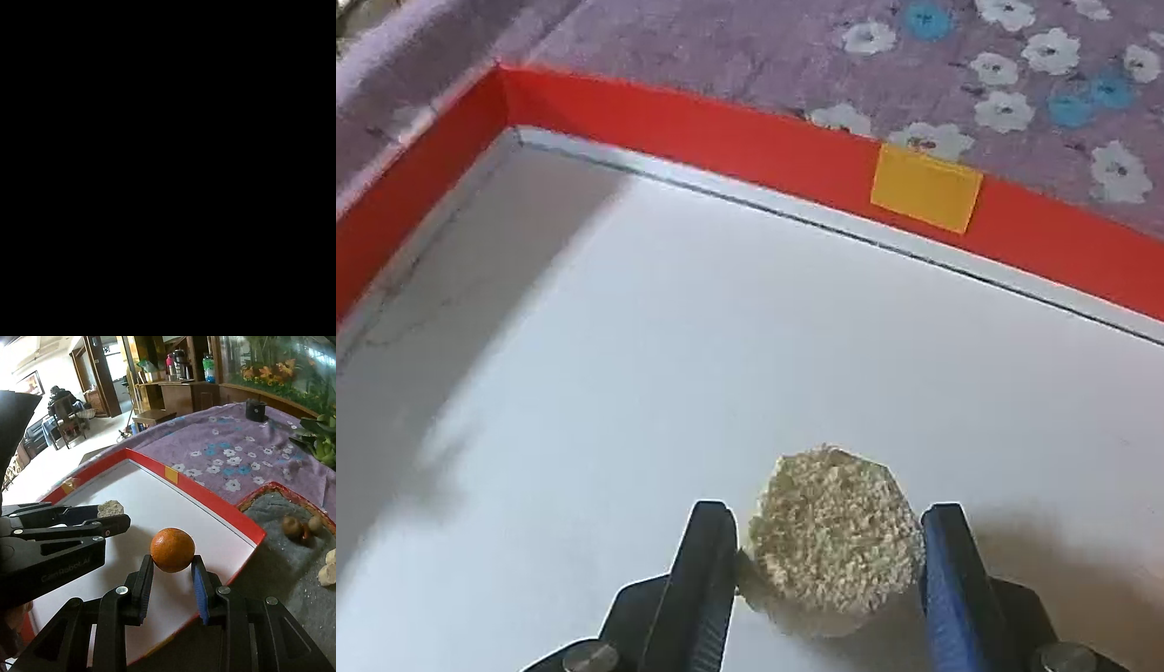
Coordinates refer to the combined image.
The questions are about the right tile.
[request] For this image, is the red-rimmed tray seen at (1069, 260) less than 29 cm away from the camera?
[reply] yes
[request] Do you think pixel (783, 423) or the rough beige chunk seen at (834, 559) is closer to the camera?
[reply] rough beige chunk seen at (834, 559)
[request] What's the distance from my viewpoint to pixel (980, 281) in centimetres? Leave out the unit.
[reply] 17.2
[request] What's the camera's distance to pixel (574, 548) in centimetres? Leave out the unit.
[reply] 13.6
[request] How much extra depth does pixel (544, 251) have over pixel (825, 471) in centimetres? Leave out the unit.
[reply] 6.3
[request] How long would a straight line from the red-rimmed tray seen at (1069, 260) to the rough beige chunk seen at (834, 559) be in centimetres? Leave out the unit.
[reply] 9.9
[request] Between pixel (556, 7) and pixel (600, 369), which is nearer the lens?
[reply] pixel (600, 369)
